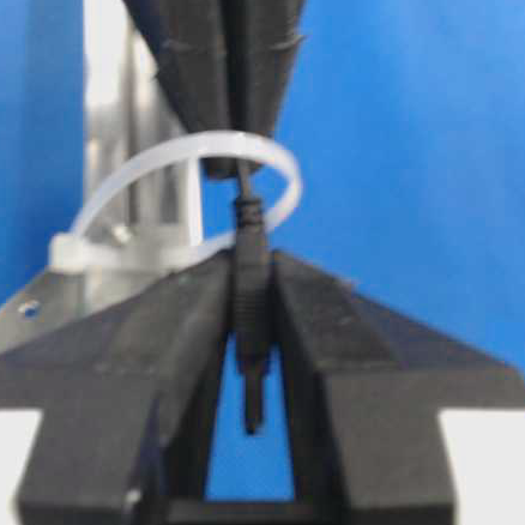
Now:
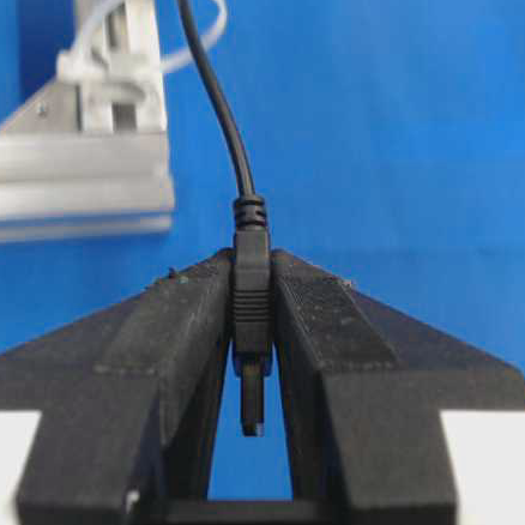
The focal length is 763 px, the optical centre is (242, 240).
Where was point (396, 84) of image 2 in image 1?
[519, 259]
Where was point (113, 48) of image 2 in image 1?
[135, 223]
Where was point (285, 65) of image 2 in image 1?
[369, 233]
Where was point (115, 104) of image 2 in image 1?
hidden
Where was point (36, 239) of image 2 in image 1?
hidden
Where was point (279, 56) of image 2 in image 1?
[361, 221]
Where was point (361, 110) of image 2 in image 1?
[474, 297]
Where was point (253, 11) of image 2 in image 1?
[325, 159]
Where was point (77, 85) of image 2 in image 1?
[80, 275]
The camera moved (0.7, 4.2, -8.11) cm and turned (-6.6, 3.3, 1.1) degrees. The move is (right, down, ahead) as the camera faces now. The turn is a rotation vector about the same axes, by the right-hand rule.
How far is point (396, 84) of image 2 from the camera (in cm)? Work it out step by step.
Match in image 1: (519, 259)
Lens distortion: small
Corrected for the turn = (519, 259) rotated by (6.6, -3.3, -1.1) degrees = (471, 167)
Shift in y = 167 - 84 = 83 px
Pixels from centre = 167 - 240 = -73 px
Depth = (focal length · move down - pixels from centre · move ahead) / shift = (763 · 4.2 - (-73) · (-8.11)) / 83 = (3204.6 - 592.03) / 83 = 2612.57 / 83 = 31.5 cm
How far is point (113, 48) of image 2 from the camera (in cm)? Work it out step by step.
Match in image 1: (135, 223)
Lens distortion: small
Corrected for the turn = (135, 223) rotated by (6.6, -3.3, -1.1) degrees = (87, 136)
Shift in y = 136 - 48 = 88 px
Pixels from centre = 136 - 240 = -104 px
Depth = (focal length · move down - pixels from centre · move ahead) / shift = (763 · 4.2 - (-104) · (-8.11)) / 88 = (3204.6 - 843.44) / 88 = 2361.16 / 88 = 26.8 cm
